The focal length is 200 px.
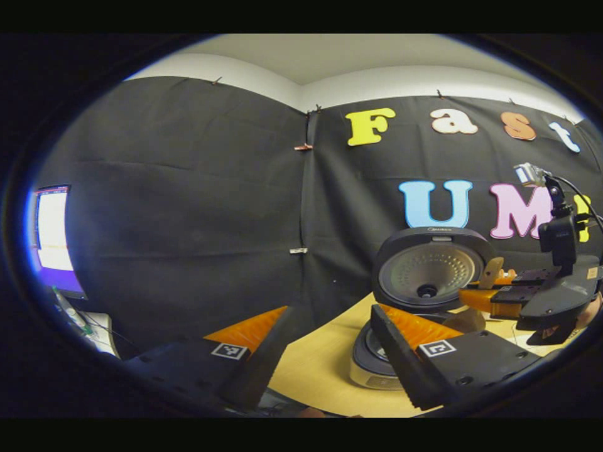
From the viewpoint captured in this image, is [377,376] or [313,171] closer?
[377,376]

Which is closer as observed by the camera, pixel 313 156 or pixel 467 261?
pixel 467 261

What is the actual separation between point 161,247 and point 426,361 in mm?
846

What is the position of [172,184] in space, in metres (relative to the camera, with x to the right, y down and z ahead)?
(-0.523, -0.184, 0.669)

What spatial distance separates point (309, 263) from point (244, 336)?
3.472 feet

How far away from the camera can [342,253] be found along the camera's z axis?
1.04 metres

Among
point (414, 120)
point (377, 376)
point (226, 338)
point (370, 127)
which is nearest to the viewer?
point (226, 338)

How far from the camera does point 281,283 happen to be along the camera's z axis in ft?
3.45

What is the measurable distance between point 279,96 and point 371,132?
1000mm

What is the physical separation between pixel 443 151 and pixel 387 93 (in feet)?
2.09

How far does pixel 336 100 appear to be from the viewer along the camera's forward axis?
1.17 meters

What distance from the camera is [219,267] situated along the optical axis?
824 millimetres

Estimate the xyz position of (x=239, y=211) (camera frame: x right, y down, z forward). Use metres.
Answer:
(-0.288, -0.073, 0.888)

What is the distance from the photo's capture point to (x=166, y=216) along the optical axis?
66.0 cm

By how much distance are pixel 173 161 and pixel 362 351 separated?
920mm

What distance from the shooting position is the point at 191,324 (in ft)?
2.28

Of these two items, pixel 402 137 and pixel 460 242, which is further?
pixel 402 137

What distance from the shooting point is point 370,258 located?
36.81 inches

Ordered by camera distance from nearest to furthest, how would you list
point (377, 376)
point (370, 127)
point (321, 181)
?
point (377, 376) < point (370, 127) < point (321, 181)

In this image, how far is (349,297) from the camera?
1.04 metres

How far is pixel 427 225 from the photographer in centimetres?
75.4

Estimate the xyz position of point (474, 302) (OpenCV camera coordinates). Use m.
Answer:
(0.236, 0.123, 0.182)

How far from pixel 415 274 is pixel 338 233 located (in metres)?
0.71
